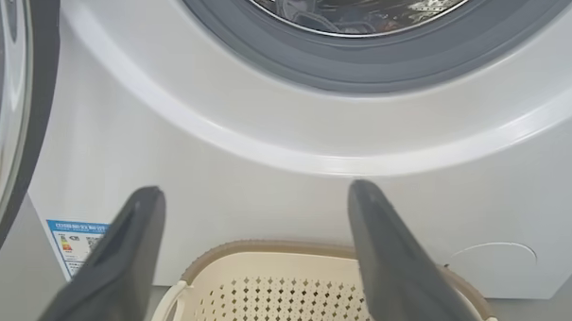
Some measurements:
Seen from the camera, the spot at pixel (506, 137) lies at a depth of 15.3 inches.
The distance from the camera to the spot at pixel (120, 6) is 12.0 inches.
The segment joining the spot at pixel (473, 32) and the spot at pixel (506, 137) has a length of 3.9 inches.
